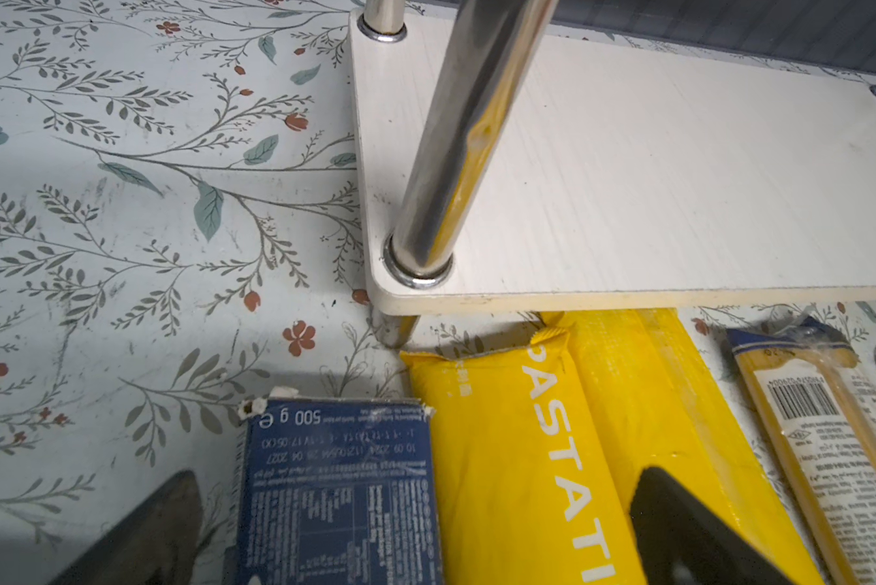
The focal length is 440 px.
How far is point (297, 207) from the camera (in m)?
0.264
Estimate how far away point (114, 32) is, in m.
0.311
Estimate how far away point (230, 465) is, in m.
0.184
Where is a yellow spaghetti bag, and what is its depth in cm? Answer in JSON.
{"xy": [540, 559], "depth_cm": 16.5}
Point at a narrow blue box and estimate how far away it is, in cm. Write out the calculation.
Position in the image: (335, 561)
Edges: (238, 516), (436, 516)
Size in the image = 436 − 238 = 198 px
Actual size ≈ 6.9 cm
Depth = focal length × actual size / size in the image = 440 × 6.9 / 198 = 15.3 cm
